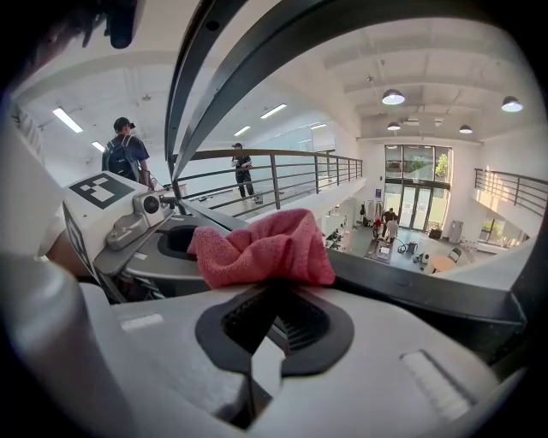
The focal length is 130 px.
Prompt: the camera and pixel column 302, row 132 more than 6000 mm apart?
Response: no

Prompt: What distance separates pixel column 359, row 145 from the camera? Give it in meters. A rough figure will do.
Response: Its depth is about 5.39 m.

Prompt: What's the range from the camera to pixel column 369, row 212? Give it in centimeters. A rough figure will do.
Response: Roughly 592 cm from the viewpoint.

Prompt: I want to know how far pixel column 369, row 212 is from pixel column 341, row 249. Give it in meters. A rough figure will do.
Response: I get 3.36 m.

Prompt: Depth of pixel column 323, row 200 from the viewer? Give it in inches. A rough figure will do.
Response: Around 99 in.

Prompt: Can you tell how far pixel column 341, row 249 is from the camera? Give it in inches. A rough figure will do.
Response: Maybe 165 in.

